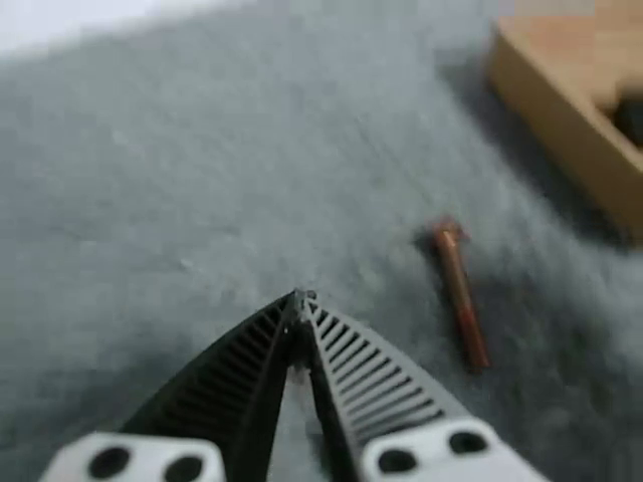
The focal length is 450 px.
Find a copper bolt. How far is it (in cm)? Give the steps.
Position in the image: (447, 231)
Endpoints: (444, 221), (484, 368)
Size in pixels = √((484 - 444)² + (368 - 221)²) = 152 px
Actual size ≈ 8.1 cm
Distance = focal length × actual size / size in pixels = 450 × 8.1 / 152 = 24.0 cm
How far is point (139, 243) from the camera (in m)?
0.271
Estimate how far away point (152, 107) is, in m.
0.346
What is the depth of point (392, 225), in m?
0.261
